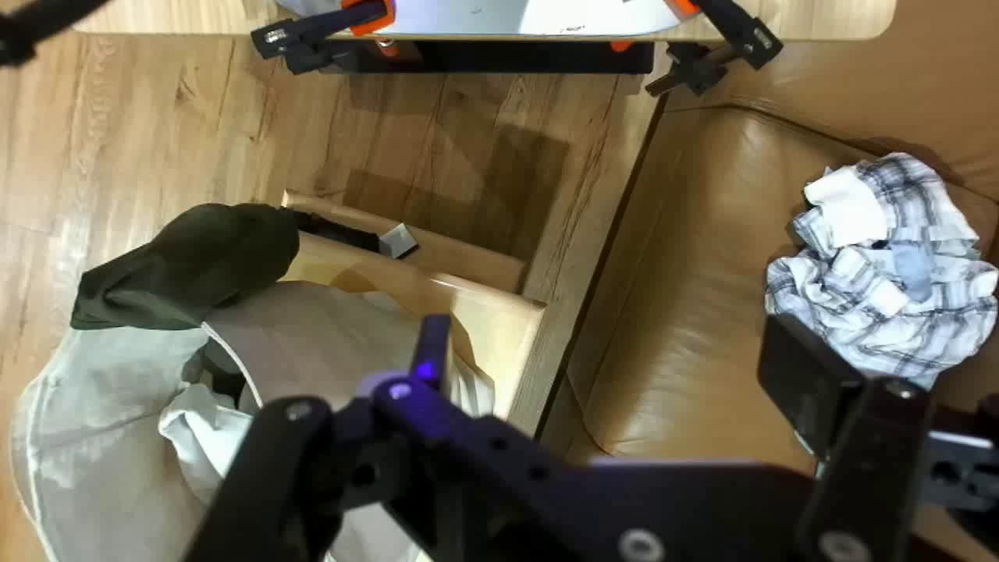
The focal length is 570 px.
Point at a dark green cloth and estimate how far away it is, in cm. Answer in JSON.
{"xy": [191, 266], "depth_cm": 54.5}
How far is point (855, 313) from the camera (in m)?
0.808
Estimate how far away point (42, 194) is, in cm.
125.0
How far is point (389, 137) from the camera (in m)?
1.249
